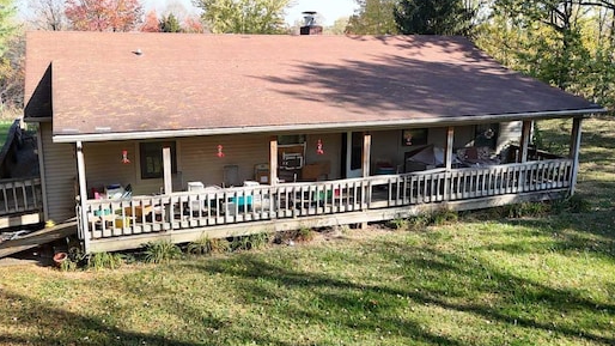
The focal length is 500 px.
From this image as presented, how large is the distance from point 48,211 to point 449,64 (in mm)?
12953

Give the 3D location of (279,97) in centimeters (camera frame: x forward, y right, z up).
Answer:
(1216, -69, 185)

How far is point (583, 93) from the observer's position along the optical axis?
2847cm

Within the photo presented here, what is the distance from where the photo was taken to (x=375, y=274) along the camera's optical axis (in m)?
9.90

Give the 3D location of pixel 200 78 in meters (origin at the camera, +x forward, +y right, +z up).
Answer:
(12.77, -2.78, 2.45)

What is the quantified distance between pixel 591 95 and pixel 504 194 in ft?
52.1

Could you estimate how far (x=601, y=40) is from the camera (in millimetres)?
32322

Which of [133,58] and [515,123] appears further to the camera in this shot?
[515,123]

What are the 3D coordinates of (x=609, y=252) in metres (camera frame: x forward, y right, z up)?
(11.30, 6.69, -1.75)

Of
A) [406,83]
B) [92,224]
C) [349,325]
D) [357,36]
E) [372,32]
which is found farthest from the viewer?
[372,32]

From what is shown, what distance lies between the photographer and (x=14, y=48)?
124 ft

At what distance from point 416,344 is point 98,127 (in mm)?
6863

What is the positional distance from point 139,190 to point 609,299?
10.2 meters

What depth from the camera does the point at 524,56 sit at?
77.1ft

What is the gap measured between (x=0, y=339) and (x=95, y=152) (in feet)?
16.8

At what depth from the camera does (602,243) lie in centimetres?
1173

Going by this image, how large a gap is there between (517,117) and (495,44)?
2141 cm

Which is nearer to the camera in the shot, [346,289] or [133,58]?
[346,289]

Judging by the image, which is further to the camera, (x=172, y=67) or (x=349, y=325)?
(x=172, y=67)

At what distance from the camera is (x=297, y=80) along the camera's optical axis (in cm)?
1357

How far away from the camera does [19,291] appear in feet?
28.6

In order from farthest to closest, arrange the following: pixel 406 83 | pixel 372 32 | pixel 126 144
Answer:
pixel 372 32 > pixel 406 83 > pixel 126 144

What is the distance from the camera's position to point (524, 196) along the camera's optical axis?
45.4 feet
